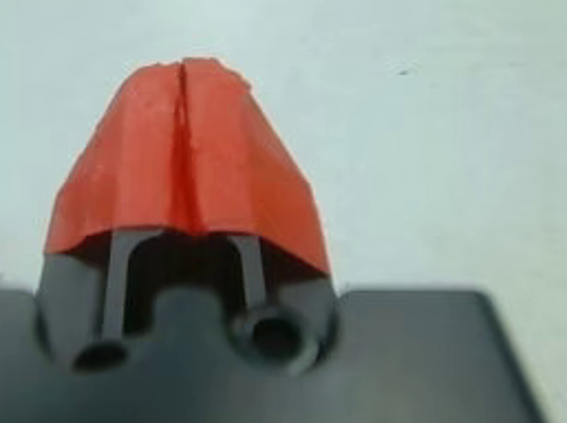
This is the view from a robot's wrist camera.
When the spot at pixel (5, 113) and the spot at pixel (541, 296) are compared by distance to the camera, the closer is the spot at pixel (541, 296).
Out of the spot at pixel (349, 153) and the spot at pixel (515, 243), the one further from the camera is the spot at pixel (349, 153).
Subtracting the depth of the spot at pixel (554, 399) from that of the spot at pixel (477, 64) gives 11.1cm.
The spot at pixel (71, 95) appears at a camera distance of 29.3cm.
